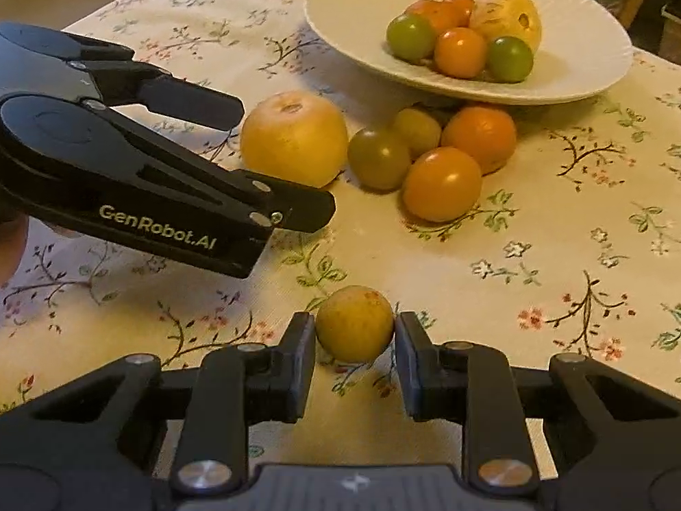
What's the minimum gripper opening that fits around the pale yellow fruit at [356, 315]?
0.023 m.
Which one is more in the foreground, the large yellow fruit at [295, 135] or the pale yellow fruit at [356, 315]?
The pale yellow fruit.
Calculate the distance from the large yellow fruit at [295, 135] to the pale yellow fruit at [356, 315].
0.107 m.
